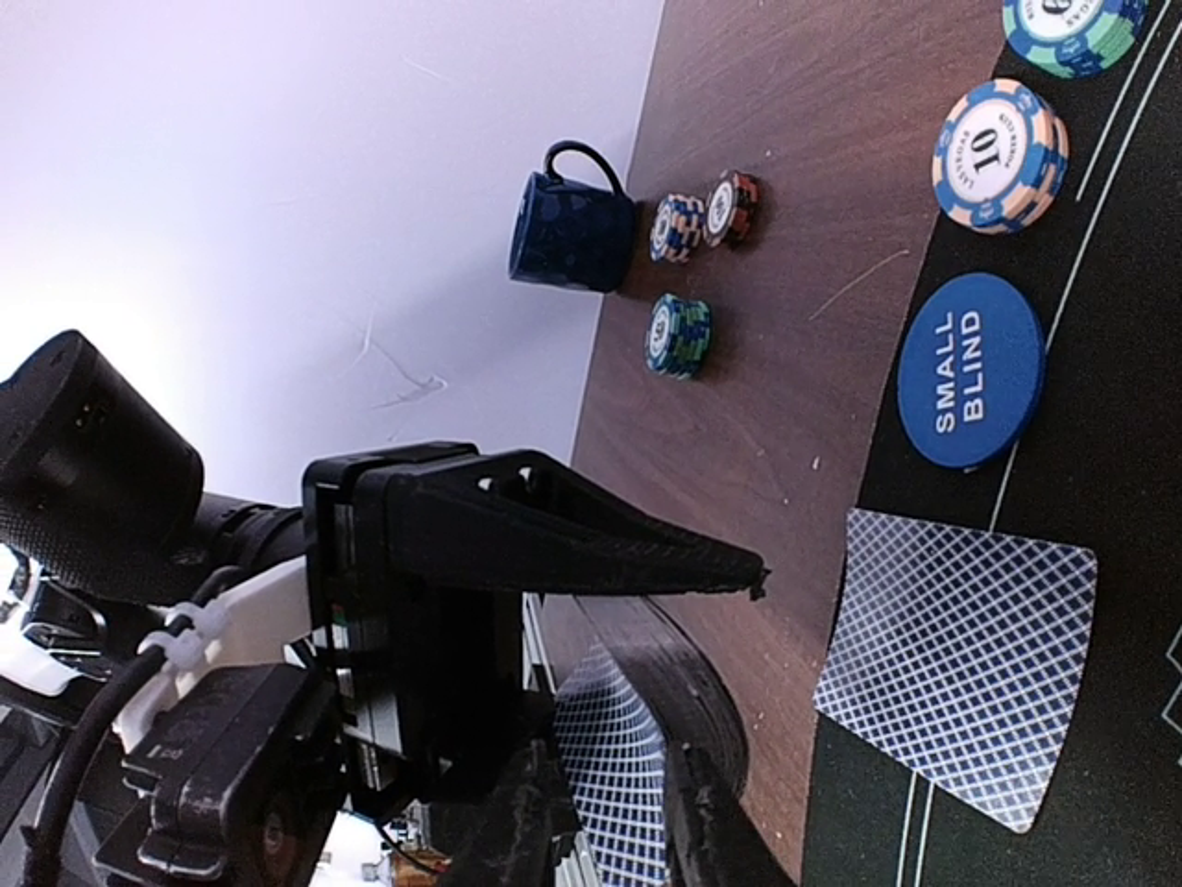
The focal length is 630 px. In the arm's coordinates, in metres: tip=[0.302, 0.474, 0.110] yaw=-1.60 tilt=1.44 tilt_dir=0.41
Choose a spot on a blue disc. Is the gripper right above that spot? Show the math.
Blue disc: pixel (974, 350)
Going straight down, the gripper lands at: (610, 774)
Error right in the image ~ 0.044 m
Error up in the image ~ 0.083 m
Image right, in the arm's axes = (cos(yaw), sin(yaw)) = (cos(-1.60), sin(-1.60)) = (-0.029, -1.000)
Image up, in the arm's axes = (-sin(yaw), cos(yaw)) = (1.000, -0.029)
Move = error right * image right + error up * image up = 0.044 * (-0.029, -1.000) + 0.083 * (1.000, -0.029) = (0.082, -0.046) m
New position = tip + move = (0.302, 0.474) + (0.082, -0.046) = (0.384, 0.428) m
Length of the move = sqrt(0.082**2 + (-0.046)**2) = 0.094 m
Lined up (within 0.02 m)? 0.094 >= 0.02, so no
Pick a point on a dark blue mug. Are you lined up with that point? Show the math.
Dark blue mug: pixel (577, 230)
Going straight down, the gripper lands at: (610, 774)
Error right in the image ~ -0.134 m
Error up in the image ~ 0.390 m
Image right, in the arm's axes = (cos(yaw), sin(yaw)) = (cos(-1.60), sin(-1.60)) = (-0.029, -1.000)
Image up, in the arm's axes = (-sin(yaw), cos(yaw)) = (1.000, -0.029)
Move = error right * image right + error up * image up = -0.134 * (-0.029, -1.000) + 0.390 * (1.000, -0.029) = (0.394, 0.123) m
New position = tip + move = (0.302, 0.474) + (0.394, 0.123) = (0.696, 0.597) m
Length of the move = sqrt(0.394**2 + 0.123**2) = 0.413 m
Lined up (within 0.02 m)? 0.413 >= 0.02, so no
